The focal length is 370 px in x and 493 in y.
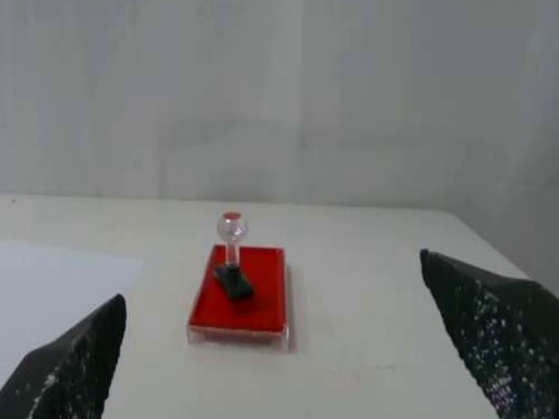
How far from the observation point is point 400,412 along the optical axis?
0.277 metres

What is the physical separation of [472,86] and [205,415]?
1.834ft

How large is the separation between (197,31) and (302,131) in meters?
0.201

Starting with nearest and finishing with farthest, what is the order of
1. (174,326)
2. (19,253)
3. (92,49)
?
1. (174,326)
2. (19,253)
3. (92,49)

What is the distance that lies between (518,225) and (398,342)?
0.439m

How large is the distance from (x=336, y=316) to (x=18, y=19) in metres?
0.569

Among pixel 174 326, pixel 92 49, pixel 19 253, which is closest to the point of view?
pixel 174 326

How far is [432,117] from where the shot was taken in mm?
609

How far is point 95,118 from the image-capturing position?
57.0 cm

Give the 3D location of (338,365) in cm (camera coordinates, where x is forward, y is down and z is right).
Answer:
(31.4, 10.1, 5.0)

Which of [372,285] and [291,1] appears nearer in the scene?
[372,285]

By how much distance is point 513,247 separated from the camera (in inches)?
26.24

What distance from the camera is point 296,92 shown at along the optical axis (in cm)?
58.6

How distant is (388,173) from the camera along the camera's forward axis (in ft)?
2.055

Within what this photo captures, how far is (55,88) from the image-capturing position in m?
0.556

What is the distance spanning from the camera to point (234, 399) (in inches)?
10.68

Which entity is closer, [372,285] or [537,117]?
[372,285]

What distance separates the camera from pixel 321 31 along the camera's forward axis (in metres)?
0.568

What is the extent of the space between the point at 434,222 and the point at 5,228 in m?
0.632

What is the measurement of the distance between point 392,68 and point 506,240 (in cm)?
31.3

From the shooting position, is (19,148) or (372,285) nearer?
(372,285)

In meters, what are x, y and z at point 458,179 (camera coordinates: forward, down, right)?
(0.635, -0.037, 0.298)

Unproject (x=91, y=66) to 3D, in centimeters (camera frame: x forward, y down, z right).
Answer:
(55.3, -16.9, -29.4)
